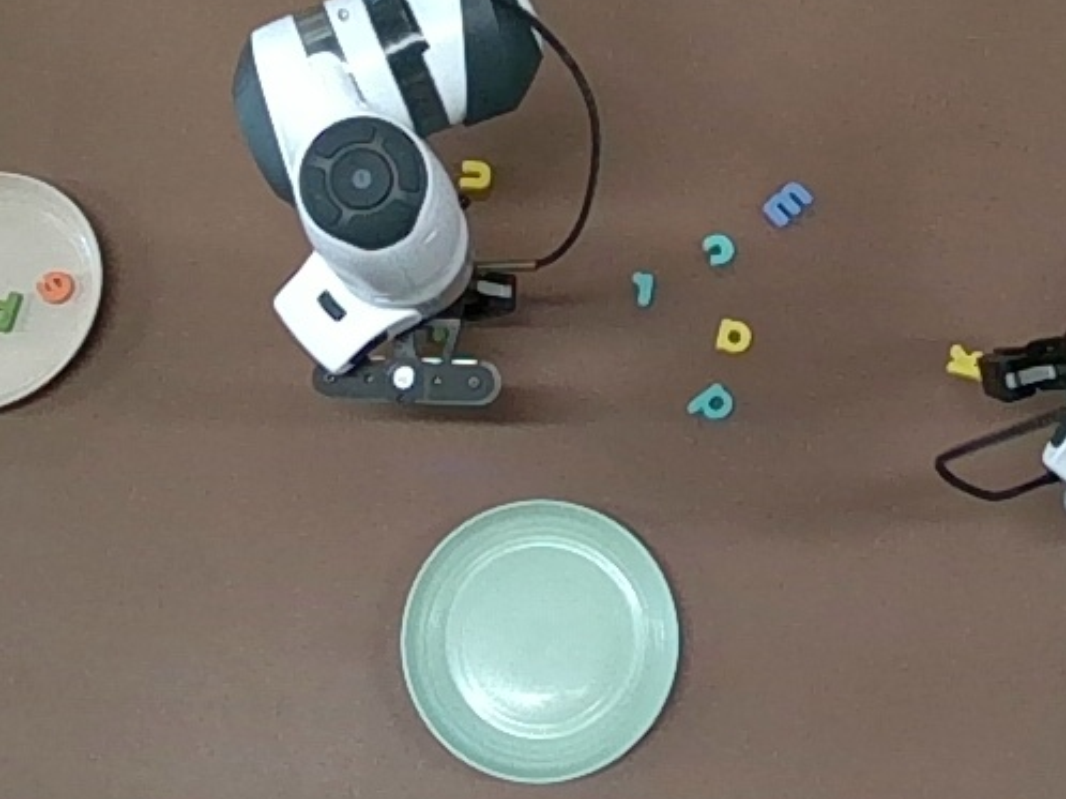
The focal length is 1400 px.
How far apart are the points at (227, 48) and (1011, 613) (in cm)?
77.9
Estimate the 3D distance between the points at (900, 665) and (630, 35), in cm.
55.5
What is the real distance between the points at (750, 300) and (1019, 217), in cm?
23.4
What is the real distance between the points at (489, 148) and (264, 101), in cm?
39.0
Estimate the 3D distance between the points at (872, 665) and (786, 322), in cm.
26.9
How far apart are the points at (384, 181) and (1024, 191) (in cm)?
62.1
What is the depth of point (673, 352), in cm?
110.3
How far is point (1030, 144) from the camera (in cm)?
116.2
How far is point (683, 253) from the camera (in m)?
1.129
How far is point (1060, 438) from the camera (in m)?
0.810
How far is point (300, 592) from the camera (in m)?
1.042
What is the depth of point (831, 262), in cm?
112.9
